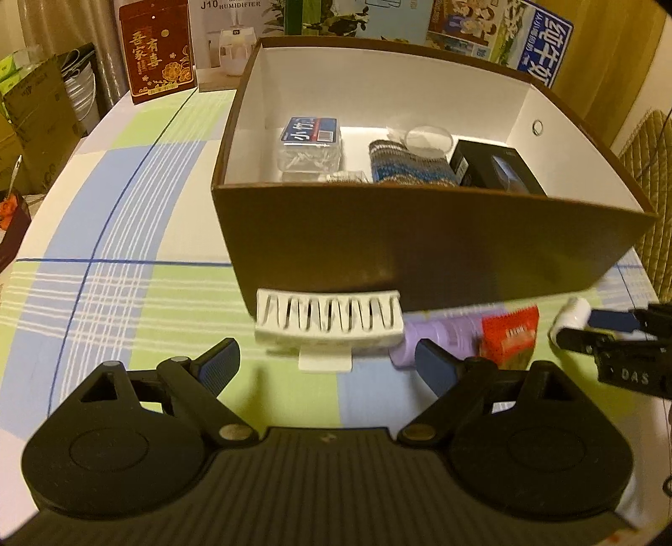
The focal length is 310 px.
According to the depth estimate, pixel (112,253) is 23 centimetres from the camera.
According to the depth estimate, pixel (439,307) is 22 centimetres from the camera.
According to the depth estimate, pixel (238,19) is 31 centimetres from the camera.
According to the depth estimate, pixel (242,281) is 17 centimetres from the camera.
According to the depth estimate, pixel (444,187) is 12 centimetres from the camera.
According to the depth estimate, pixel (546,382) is 7 centimetres from the camera.
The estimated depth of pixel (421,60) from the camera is 28 centimetres.
